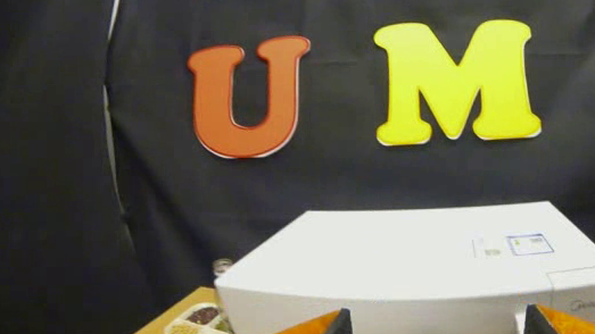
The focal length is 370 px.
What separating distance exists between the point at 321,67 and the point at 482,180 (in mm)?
432

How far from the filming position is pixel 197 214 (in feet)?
2.775

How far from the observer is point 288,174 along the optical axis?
2.552ft

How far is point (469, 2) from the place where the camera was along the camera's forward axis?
0.642 meters

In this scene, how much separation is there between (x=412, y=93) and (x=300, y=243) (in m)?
0.445

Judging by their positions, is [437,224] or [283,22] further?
[283,22]

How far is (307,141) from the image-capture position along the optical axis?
76.2 centimetres

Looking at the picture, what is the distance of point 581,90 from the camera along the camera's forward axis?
0.556 m

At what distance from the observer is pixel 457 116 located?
0.670 meters

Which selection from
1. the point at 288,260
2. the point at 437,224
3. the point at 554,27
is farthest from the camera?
the point at 554,27

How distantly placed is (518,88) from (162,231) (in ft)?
3.029

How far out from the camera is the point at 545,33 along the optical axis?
58.9 cm

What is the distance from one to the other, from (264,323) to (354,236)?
6.42 inches

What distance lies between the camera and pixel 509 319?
0.786 feet

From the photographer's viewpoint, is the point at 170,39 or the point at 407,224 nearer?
the point at 407,224

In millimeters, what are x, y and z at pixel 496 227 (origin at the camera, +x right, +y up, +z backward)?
(226, -85, -371)

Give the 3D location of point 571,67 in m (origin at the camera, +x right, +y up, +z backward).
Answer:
(0.550, 0.244, -0.568)

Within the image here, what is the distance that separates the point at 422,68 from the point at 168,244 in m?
0.773

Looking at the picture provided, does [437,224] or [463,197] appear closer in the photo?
[437,224]

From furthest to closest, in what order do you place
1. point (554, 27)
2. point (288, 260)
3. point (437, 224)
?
point (554, 27)
point (437, 224)
point (288, 260)

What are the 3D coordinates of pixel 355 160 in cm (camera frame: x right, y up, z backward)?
(11.8, 1.4, -73.8)

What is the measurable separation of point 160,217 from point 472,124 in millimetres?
782

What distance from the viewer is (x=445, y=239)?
1.217 feet
